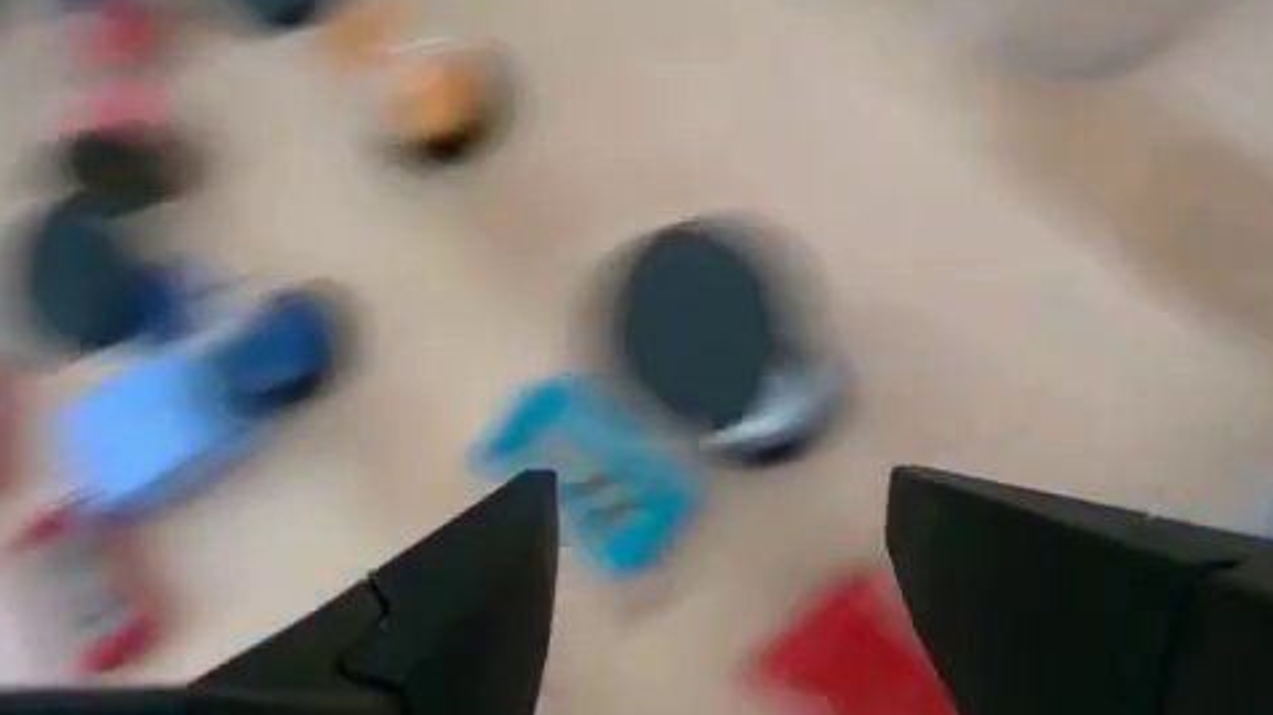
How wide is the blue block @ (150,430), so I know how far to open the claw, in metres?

It measures about 0.049 metres.

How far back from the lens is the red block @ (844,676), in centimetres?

The red block @ (844,676) sits about 23.8 centimetres away.

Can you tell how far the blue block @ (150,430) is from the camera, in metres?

Somewhere near 0.305 metres.

